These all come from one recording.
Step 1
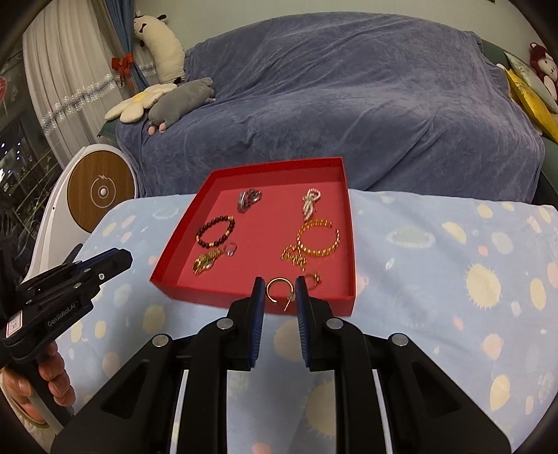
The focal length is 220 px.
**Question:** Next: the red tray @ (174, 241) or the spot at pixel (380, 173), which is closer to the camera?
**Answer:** red tray @ (174, 241)

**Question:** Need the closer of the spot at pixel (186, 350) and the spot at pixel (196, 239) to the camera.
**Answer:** spot at pixel (186, 350)

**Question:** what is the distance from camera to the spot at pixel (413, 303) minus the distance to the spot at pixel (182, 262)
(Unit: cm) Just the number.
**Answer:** -10.9

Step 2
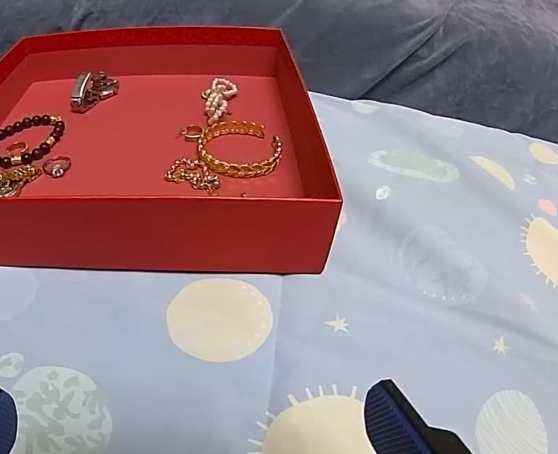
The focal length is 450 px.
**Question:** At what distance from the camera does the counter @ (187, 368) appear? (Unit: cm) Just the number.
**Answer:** 18.6

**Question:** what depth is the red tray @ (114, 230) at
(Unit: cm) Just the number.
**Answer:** 19.9

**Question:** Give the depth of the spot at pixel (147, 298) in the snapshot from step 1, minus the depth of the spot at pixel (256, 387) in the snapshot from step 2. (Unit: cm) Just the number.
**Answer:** 8.8

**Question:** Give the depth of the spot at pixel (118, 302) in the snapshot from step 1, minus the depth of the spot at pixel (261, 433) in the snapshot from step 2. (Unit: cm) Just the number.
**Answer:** 10.4

